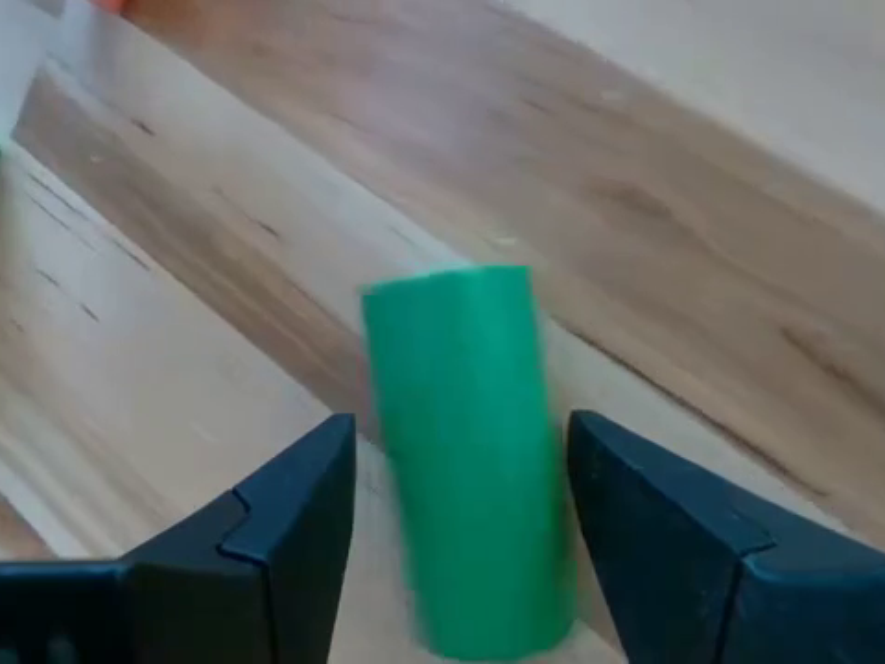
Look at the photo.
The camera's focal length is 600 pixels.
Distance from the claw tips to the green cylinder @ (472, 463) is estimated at 1.0 cm.
